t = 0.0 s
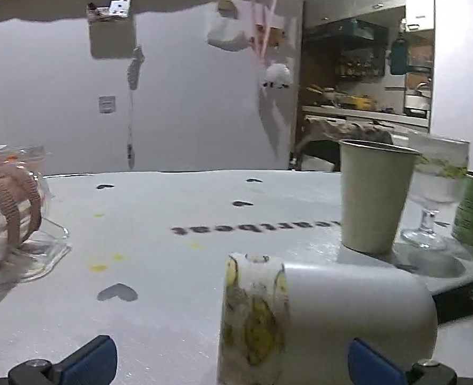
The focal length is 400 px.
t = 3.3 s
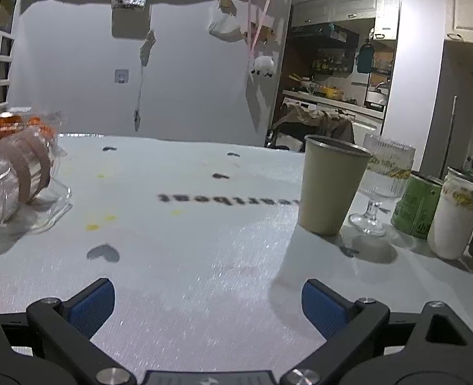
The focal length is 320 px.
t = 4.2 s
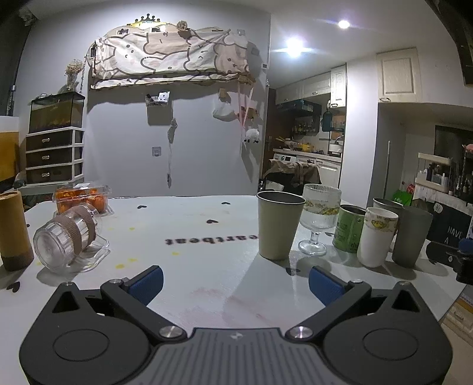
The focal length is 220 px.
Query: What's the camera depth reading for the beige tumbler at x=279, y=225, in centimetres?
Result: 34.9
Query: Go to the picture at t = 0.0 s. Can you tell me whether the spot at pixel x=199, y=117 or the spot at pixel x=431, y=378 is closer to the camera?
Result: spot at pixel x=431, y=378
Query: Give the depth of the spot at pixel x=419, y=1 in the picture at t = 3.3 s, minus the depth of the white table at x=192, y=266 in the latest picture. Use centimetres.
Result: 132.5
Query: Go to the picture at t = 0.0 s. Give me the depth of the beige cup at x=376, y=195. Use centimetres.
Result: 36.5
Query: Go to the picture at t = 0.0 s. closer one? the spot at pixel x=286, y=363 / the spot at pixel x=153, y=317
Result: spot at pixel x=286, y=363
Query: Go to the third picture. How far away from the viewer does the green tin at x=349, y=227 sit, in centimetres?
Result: 40.6
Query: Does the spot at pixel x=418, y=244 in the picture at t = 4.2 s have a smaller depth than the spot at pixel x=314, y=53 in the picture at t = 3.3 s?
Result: yes
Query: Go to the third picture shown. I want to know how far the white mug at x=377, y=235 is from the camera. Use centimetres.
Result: 32.7
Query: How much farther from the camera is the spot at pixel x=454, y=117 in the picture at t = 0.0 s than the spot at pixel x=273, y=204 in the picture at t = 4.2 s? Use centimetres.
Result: 161.1
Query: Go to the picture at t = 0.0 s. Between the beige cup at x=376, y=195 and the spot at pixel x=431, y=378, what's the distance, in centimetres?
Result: 29.9
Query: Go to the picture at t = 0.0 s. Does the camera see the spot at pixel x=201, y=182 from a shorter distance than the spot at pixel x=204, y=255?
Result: no
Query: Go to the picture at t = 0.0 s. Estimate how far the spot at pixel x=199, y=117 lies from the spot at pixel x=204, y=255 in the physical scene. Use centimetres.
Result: 107.2
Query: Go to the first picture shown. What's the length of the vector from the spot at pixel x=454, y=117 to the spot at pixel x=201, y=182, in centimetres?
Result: 184.0
